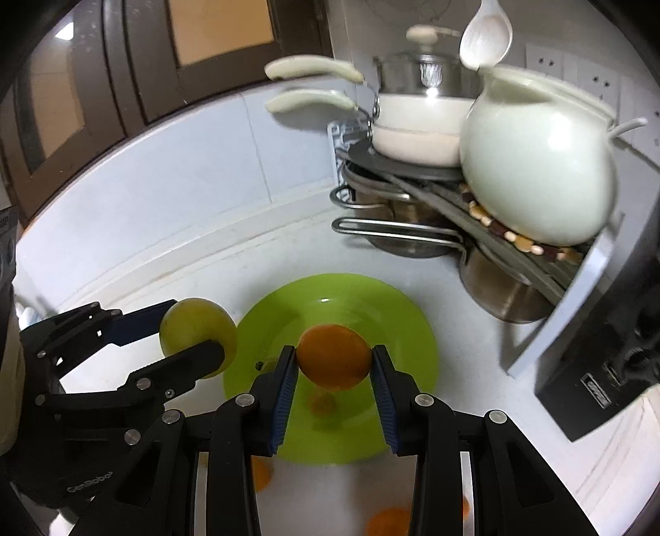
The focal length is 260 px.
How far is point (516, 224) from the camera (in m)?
0.157
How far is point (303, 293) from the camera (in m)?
0.311
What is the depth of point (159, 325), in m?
0.133
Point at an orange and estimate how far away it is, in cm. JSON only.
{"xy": [333, 356], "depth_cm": 10.5}
